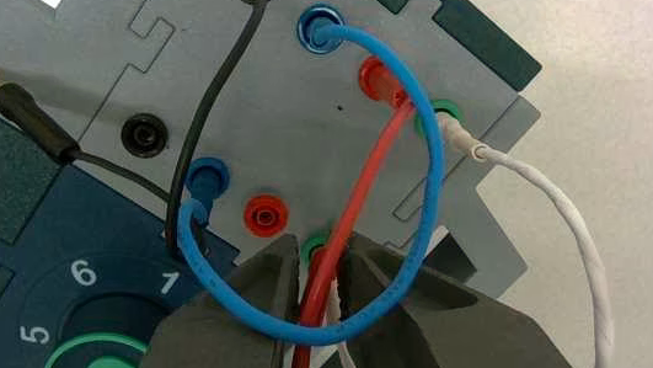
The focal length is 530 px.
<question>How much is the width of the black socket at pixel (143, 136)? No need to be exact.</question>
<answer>about 14 millimetres</answer>
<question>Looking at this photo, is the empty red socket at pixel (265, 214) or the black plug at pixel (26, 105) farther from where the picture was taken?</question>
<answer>the empty red socket</answer>
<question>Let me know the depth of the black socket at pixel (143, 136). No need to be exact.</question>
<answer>about 159 millimetres</answer>
